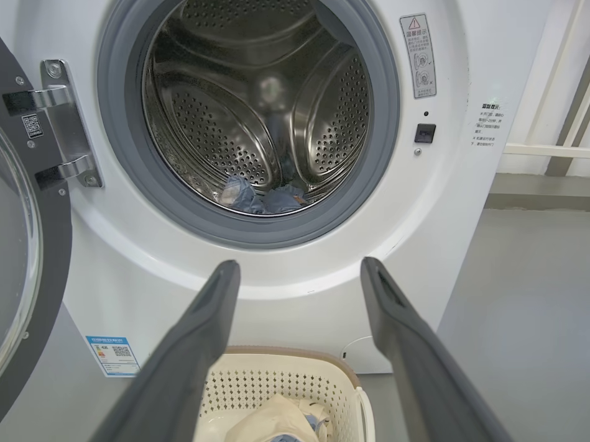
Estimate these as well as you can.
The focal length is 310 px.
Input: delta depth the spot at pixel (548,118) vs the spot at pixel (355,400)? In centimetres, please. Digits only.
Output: 77.4
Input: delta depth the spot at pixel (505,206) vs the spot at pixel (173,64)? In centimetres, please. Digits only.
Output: 59.1
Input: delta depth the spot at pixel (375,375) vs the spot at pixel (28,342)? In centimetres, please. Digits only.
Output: 28.2
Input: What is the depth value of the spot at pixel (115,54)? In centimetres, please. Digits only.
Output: 29.5
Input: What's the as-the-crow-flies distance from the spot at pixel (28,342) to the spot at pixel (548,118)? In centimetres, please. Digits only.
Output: 165.4
